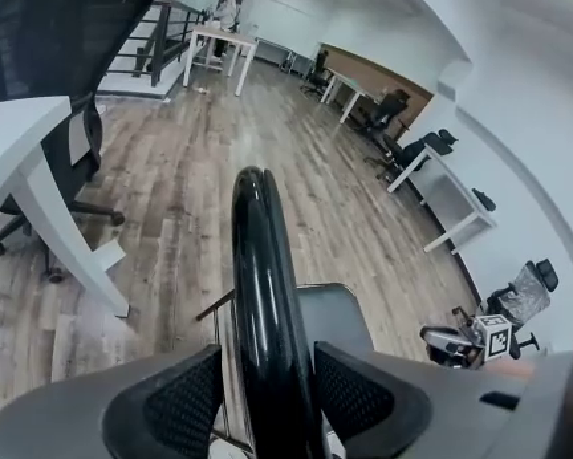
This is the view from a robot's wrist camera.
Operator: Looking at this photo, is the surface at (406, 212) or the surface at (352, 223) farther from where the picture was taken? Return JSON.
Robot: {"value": "surface at (406, 212)"}
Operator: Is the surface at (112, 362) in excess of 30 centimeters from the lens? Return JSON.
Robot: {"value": true}
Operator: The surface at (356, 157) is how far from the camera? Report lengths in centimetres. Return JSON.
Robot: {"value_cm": 273}
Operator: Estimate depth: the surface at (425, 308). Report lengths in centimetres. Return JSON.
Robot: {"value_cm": 142}
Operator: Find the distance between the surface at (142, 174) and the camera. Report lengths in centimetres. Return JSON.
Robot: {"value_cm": 104}
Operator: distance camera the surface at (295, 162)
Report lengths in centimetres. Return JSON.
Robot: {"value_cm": 187}
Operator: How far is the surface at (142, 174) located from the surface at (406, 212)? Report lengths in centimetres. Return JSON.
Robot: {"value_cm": 271}
